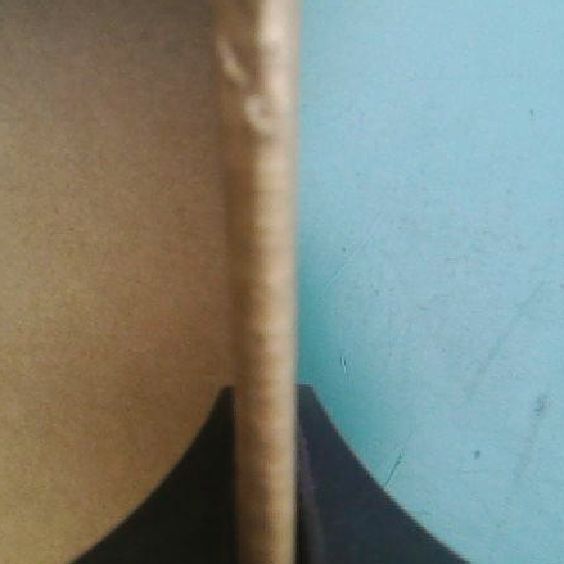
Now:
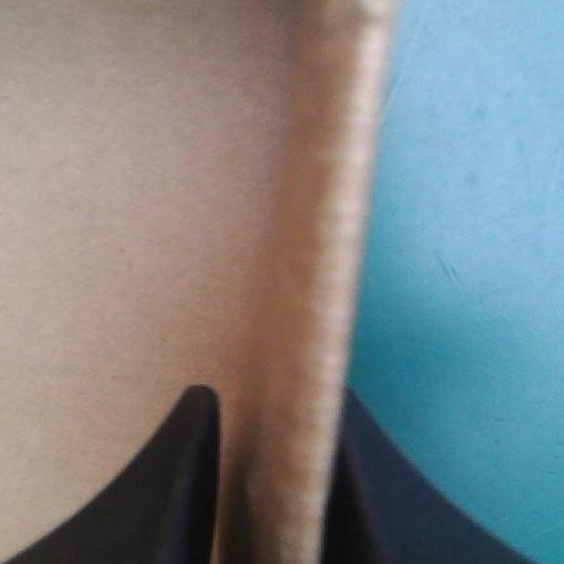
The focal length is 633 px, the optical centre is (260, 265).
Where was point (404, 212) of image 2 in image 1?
[335, 326]
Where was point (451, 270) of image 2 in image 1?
[348, 360]
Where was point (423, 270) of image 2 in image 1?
[335, 356]
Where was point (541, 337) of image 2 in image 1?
[380, 406]
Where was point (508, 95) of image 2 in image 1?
[395, 290]
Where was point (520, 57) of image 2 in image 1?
[405, 276]
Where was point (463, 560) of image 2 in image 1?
on the gripper
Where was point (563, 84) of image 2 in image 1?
[420, 294]
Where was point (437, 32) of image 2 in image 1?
[373, 253]
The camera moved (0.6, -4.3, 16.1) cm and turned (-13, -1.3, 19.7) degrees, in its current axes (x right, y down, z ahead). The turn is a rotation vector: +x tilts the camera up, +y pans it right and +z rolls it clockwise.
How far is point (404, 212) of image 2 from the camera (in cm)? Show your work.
In image 1: (335, 326)
Lens distortion: small
Without the rotation = (335, 326) rotated by (13, 1.3, -19.7) degrees = (342, 153)
Disparity in x = 342 - 404 = -62 px
Pixels from centre = 342 - 260 = 82 px
Depth = (focal length * move right - pixels from centre * move ahead) / disparity = (633 * 0.6 - 82 * 16.1) / (-62) = (379.8 - 1320.2) / (-62) = -940.4 / (-62) = 15.2 cm
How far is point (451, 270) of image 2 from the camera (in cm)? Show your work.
In image 1: (348, 360)
Lens distortion: small
Without the rotation = (348, 360) rotated by (13, 1.3, -19.7) degrees = (365, 181)
Disparity in y = 181 - 270 = -89 px
Pixels from centre = 181 - 265 = -84 px
Depth = (focal length * move down - pixels from centre * move ahead) / disparity = (633 * (-4.3) - (-84) * 16.1) / (-89) = (-2721.9 - (-1352.4)) / (-89) = -1369.5 / (-89) = 15.4 cm
